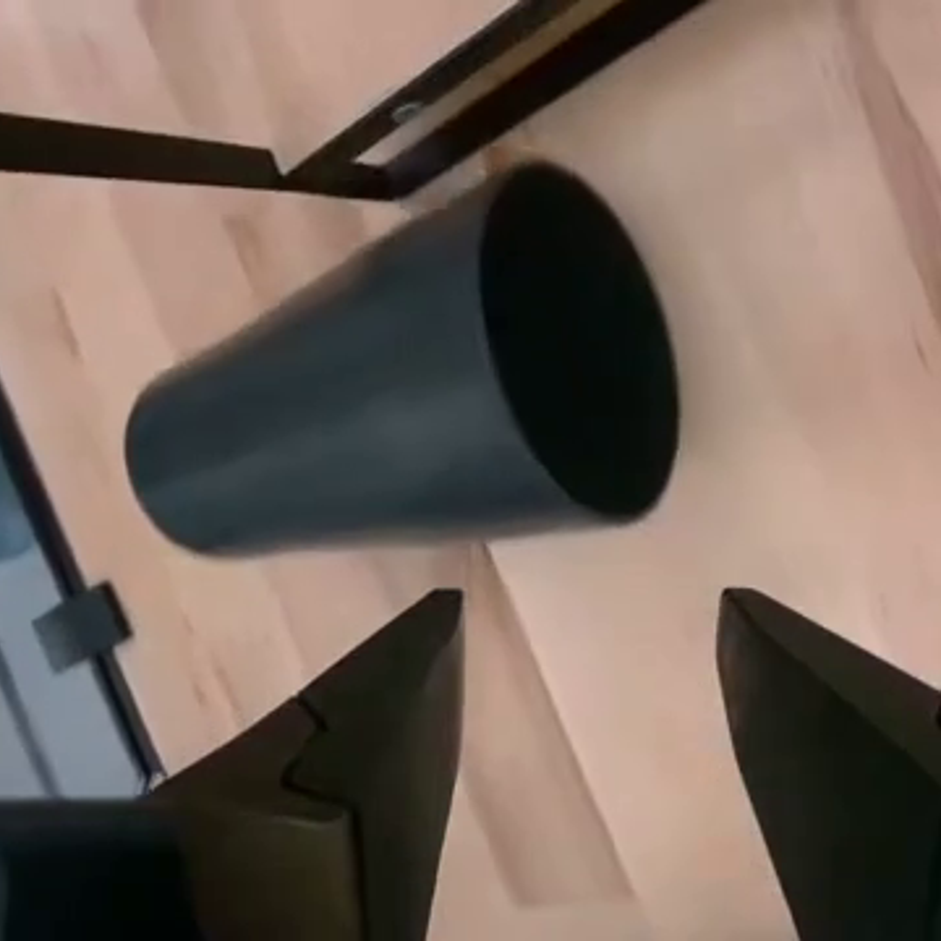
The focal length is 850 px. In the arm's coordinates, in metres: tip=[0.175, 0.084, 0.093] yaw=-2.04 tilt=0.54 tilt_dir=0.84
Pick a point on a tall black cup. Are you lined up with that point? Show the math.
Tall black cup: pixel (440, 401)
Spot straight below the gripper: (792, 464)
Gap right in the image ≈ -0.048 m
Gap up in the image ≈ 0.021 m
Image right, in the arm's axes = (cos(yaw), sin(yaw)) = (cos(-2.04), sin(-2.04)) = (-0.452, -0.892)
Image up, in the arm's axes = (-sin(yaw), cos(yaw)) = (0.892, -0.452)
Move = gap right × image right + gap up × image up = -0.048 × (-0.452, -0.892) + 0.021 × (0.892, -0.452) = (0.040, 0.033) m
New position = tip + move = (0.175, 0.084) + (0.040, 0.033) = (0.215, 0.117) m
Distance to move = √(0.040² + 0.033²) = 0.052 m
Lined up (within 0.02 m)? 0.052 ≥ 0.02, so no
